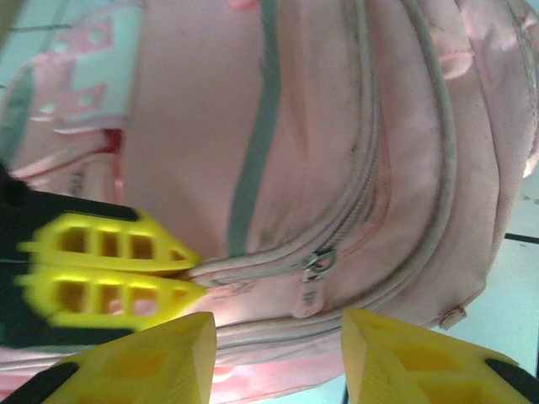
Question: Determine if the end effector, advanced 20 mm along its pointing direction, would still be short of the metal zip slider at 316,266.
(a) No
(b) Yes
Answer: b

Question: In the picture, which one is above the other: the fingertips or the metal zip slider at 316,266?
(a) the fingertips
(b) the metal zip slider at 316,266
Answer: b

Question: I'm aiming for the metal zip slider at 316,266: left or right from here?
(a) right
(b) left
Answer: a

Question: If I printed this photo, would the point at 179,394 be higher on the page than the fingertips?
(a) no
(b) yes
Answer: a

